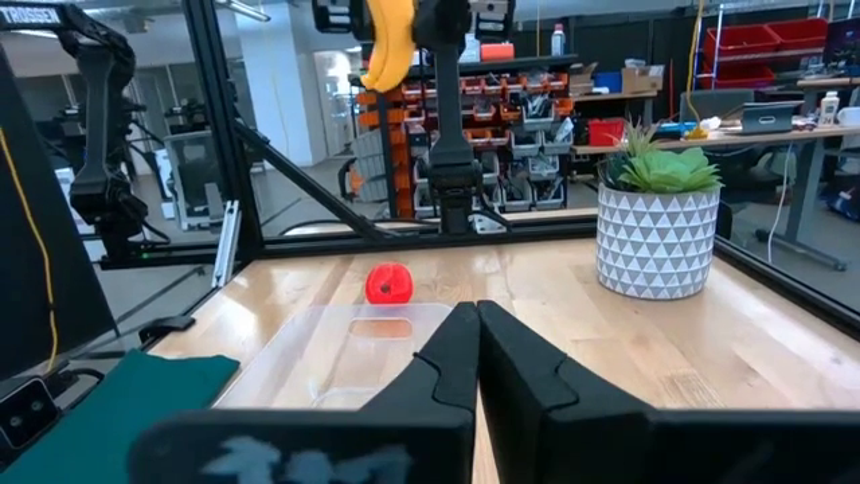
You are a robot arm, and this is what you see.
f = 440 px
The curved yellow toy banana at [386, 49] sideways from the fingers: how far? -> left by 4.6 cm
The red fruit at [386, 287] sideways from the fingers: how far? -> left by 6.6 cm
How far is the red fruit at [386, 287] in front of your fingers, counting only the direction they point? -> about 37.4 cm
In this camera frame, is the curved yellow toy banana at [386, 49] above or below where the gripper is pointing, i.e. should it move up or down? -> up
